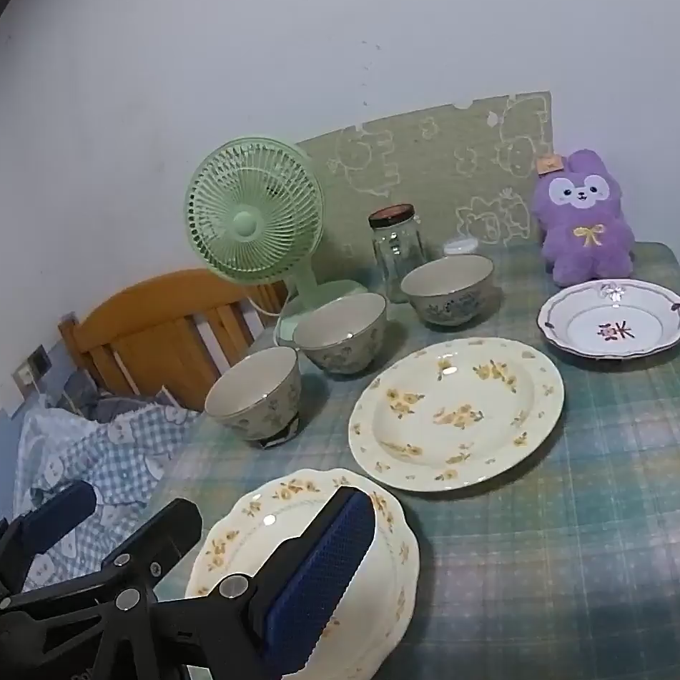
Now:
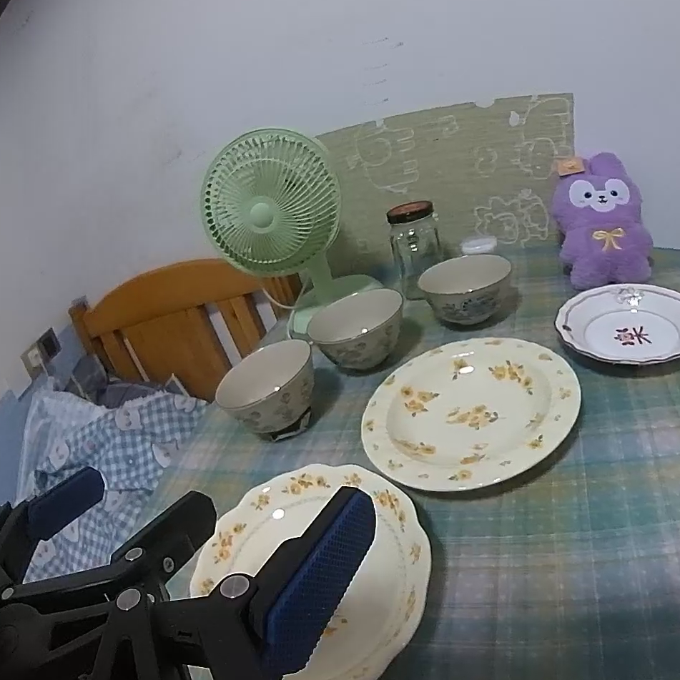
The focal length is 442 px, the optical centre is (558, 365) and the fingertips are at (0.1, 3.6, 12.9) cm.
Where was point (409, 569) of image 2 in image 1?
[399, 570]
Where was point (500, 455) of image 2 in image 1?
[485, 454]
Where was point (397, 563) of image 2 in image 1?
[387, 563]
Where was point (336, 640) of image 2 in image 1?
[332, 640]
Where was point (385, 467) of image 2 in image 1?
[373, 470]
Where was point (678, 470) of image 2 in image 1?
[664, 463]
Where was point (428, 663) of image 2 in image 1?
[422, 662]
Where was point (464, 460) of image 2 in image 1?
[450, 459]
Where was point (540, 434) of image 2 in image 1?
[525, 431]
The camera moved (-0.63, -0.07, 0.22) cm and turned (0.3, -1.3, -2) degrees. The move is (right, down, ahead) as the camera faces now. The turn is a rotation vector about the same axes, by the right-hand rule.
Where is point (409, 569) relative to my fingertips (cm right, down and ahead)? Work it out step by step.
In image 1: (399, 570)
Lens distortion: too large to triangulate
Depth by eye: about 26.4 cm
Right of the camera: about -10.0 cm
Down from the camera: about 13.9 cm
From the fingertips = (right, down, depth) - fingertips = (-10.0, 13.9, 26.4) - (0.1, 3.6, 12.9) = (-10.1, 10.3, 13.5) cm
Would closing now pinch that exact spot? no
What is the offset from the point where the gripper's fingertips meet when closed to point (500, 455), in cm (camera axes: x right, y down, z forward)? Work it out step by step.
In image 1: (485, 454)
Lens distortion: small
With the camera's turn undone = (485, 454) rotated by (-0.3, 1.3, 2) degrees = (492, 454)
Shift in x = 492 - 500 = -8 px, too small to triangulate
Depth by eye: about 33.4 cm
Right of the camera: about -4.5 cm
Down from the camera: about 7.0 cm
From the fingertips = (right, down, depth) - fingertips = (-4.5, 7.0, 33.4) - (0.1, 3.6, 12.9) = (-4.6, 3.4, 20.5) cm
Would closing now pinch that exact spot? no
